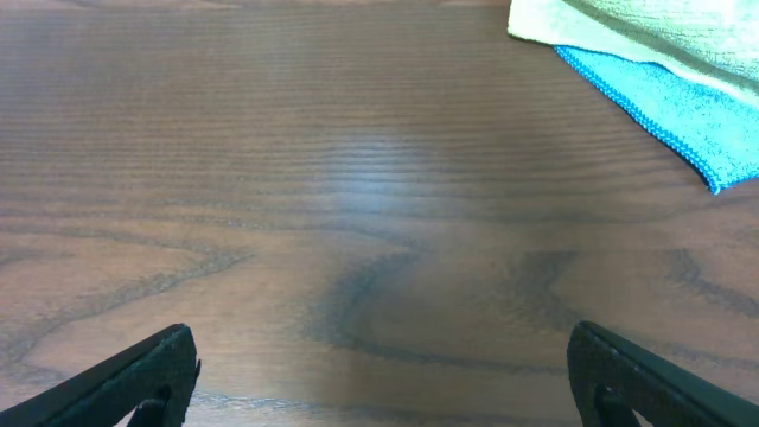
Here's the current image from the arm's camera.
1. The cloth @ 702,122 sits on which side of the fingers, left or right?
right
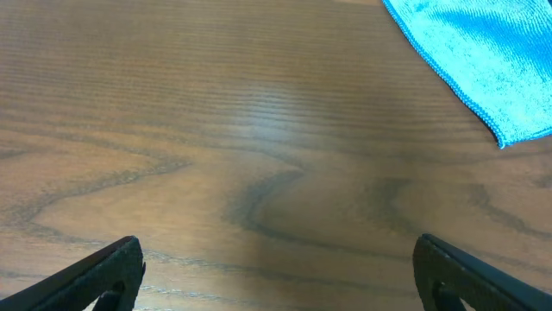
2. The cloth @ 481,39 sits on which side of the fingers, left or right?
right
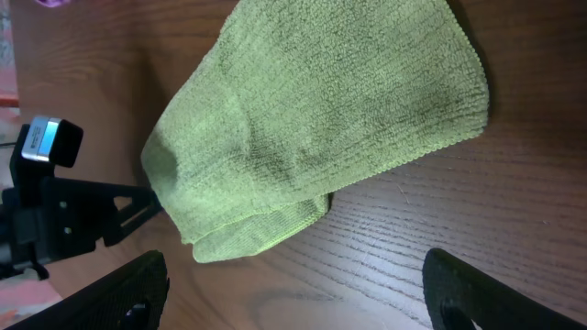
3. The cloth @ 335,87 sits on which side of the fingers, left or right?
right
